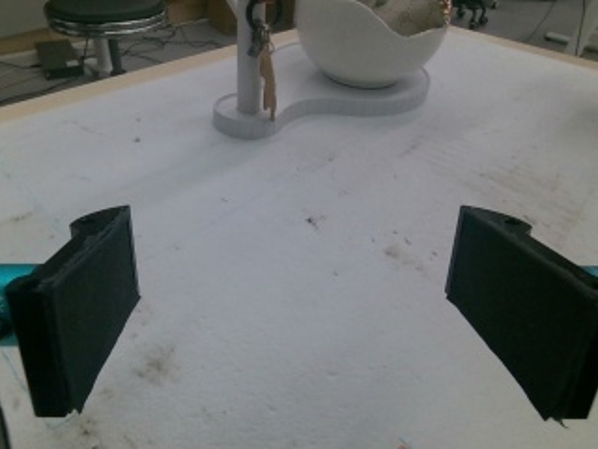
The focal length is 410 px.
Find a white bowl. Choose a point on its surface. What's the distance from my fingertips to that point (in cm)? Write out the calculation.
Where the fingertips would meet: at (292, 247), depth ≈ 11.2 cm
White bowl: at (359, 51), depth ≈ 33.9 cm
Ahead = object depth − fingertip depth = 33.9 − 11.2 = 22.7 cm
Right of the fingertips ≈ 7.8 cm
Down from the fingertips ≈ -15.1 cm
Total distance = √(ahead² + right² + down²) = √(22.7² + 7.8² + (-15.1)²) = 28.4 cm
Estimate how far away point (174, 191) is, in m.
0.266
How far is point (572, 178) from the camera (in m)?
0.307
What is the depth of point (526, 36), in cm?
268.0
